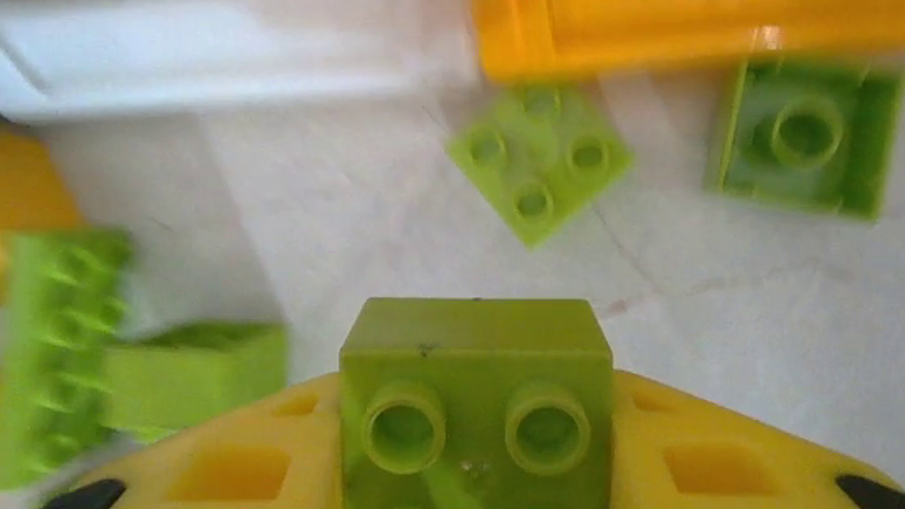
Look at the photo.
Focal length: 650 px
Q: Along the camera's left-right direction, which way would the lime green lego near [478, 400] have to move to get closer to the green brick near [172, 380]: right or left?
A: left
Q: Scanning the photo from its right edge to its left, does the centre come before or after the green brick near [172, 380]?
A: before
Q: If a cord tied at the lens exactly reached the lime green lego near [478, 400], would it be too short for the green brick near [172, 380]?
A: yes
